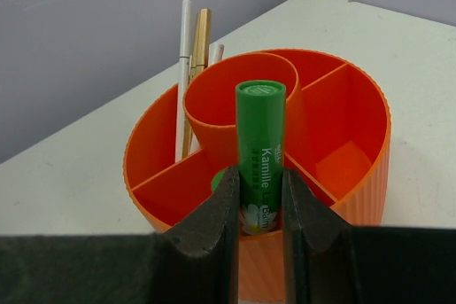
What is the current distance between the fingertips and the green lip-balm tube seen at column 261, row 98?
4.3 centimetres.
